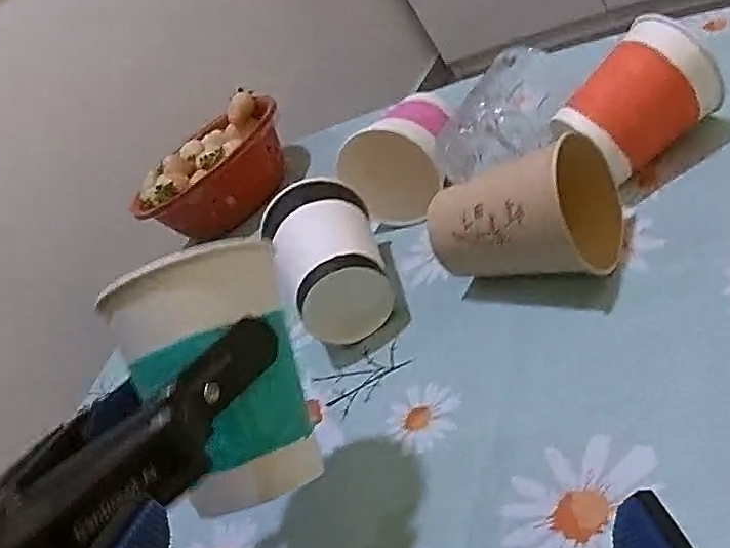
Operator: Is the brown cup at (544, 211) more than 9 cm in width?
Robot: Nope.
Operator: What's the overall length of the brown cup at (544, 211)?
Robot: About 10.2 cm.
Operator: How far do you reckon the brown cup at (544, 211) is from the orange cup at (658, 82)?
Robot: About 11.5 cm.
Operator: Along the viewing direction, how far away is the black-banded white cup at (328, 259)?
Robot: About 34.8 cm.
